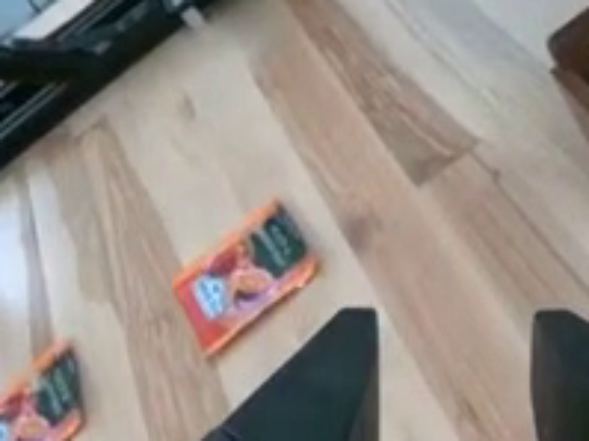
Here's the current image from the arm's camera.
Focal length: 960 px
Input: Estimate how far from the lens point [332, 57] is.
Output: 58 centimetres
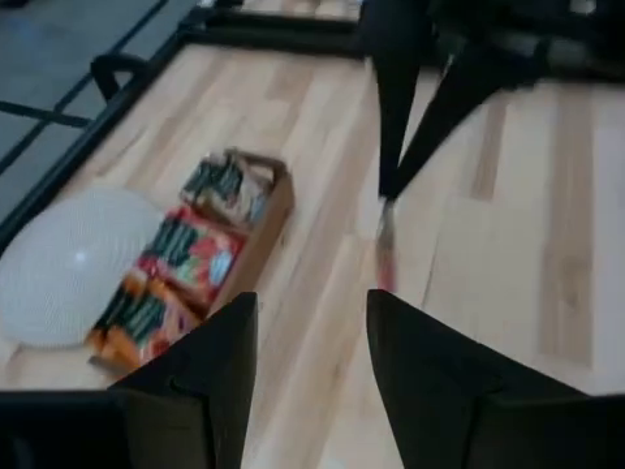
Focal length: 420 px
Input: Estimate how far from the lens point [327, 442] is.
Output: 32 centimetres
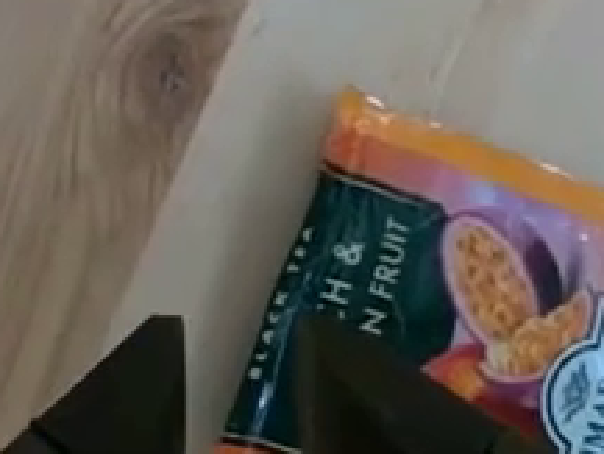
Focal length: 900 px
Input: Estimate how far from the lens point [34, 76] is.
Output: 12 centimetres
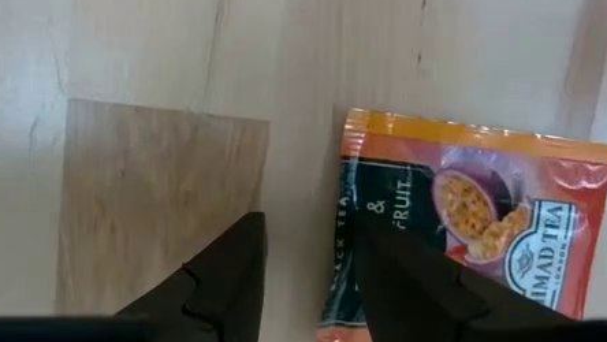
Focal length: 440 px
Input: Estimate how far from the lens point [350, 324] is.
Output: 11 centimetres
